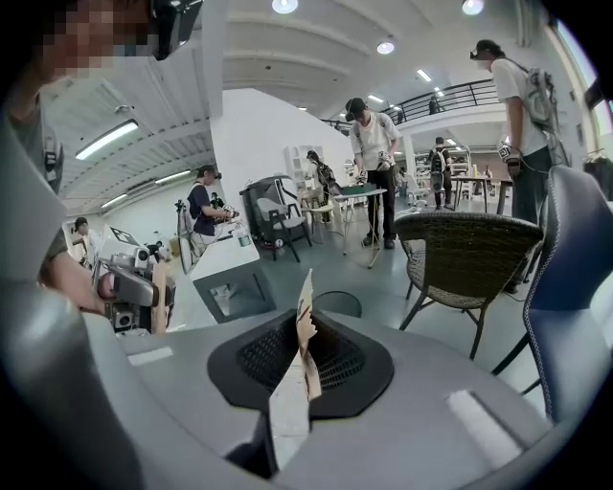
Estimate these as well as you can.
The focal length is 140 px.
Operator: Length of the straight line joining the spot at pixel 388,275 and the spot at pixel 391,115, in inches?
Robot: Looks like 242.4in.
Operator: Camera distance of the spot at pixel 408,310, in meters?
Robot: About 0.733m.
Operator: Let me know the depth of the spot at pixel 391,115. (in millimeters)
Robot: Estimated at 3927mm.
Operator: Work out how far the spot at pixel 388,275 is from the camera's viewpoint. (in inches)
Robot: Somewhere near 42.9in.
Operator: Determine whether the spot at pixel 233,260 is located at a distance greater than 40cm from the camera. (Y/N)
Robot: Y.
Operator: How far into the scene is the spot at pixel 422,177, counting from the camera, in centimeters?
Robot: 379.0cm or so.
